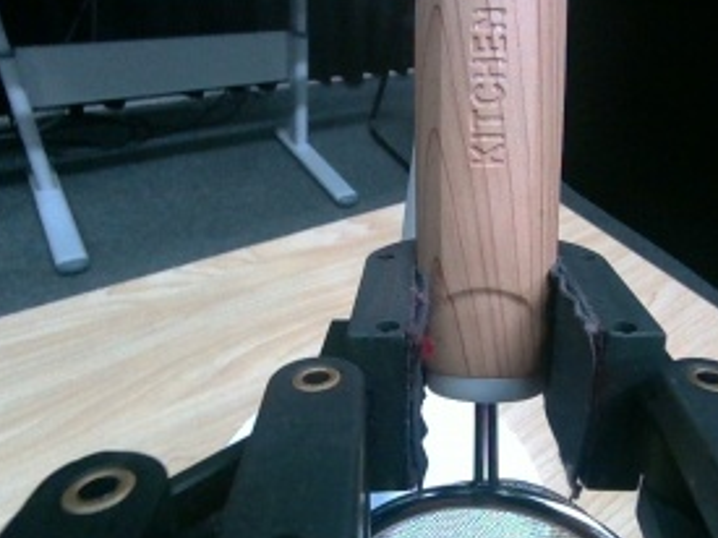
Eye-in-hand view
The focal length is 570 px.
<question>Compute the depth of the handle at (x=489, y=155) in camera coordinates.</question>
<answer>8.7 centimetres</answer>
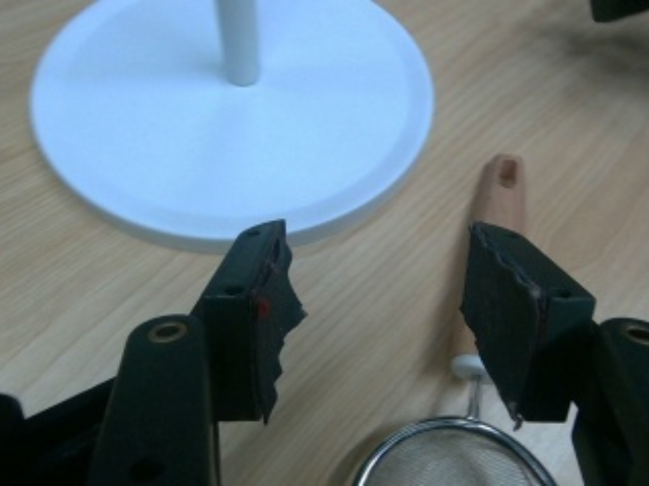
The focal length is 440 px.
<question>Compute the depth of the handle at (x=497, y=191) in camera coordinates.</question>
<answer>20.7 centimetres</answer>
